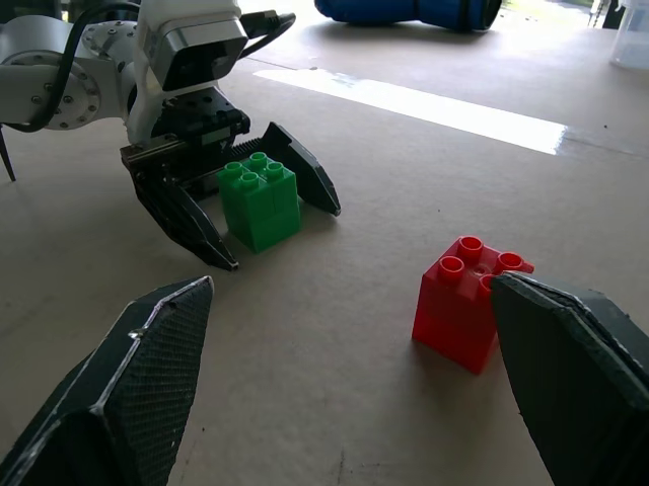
Measured from the camera, the closer of the spot at (195, 23) and the spot at (482, 376) is the spot at (482, 376).
The distance from the camera to the spot at (231, 255) is 21.4 centimeters.
The spot at (58, 317) appears at a camera distance of 18.9 centimeters.
The camera's distance to the spot at (596, 235) is greater than its distance to the spot at (238, 462) by 8.0 centimeters.
The range from the camera to the spot at (301, 281) is 20.3 centimeters.
Between the spot at (596, 235) and the spot at (238, 462), the distance is 21.0 centimeters.
Between the spot at (195, 23) and the spot at (58, 317), the distance is 15.6 centimeters.
